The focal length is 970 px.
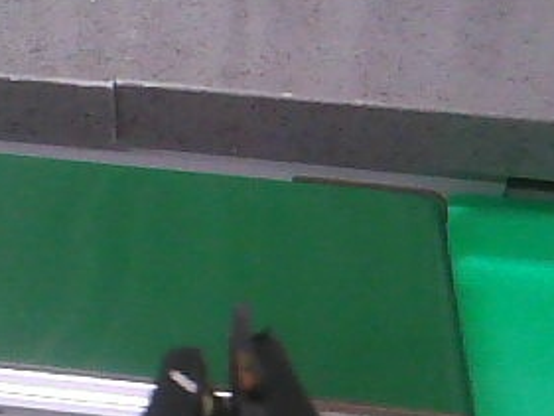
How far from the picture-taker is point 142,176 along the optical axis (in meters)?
0.494

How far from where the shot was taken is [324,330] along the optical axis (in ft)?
1.368

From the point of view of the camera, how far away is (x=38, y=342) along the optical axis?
0.396 metres

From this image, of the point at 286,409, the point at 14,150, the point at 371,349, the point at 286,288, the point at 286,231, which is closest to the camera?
the point at 286,409

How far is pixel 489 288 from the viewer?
0.555m

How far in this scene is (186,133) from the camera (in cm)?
54.3

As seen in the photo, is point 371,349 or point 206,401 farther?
point 371,349

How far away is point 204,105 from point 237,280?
0.132 meters

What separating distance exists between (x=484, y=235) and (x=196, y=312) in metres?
0.212

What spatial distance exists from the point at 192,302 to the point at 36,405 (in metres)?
0.079

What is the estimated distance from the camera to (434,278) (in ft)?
1.474

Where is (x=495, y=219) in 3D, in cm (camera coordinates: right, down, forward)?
(12.3, 0.6, 55.9)

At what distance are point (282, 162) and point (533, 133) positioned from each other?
136mm

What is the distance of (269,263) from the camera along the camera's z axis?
1.471 feet

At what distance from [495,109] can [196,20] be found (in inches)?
7.55

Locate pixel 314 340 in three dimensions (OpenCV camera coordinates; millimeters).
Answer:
(15, 55, 411)

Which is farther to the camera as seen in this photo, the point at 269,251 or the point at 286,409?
the point at 269,251

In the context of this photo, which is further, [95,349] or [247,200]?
[247,200]

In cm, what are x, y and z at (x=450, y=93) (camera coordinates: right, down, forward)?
(9.5, -6.3, 54.2)

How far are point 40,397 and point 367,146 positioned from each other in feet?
0.781

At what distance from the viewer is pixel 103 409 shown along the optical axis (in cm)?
38.7

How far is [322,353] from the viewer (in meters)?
0.405

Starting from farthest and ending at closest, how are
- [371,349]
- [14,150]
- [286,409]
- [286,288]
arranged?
1. [14,150]
2. [286,288]
3. [371,349]
4. [286,409]
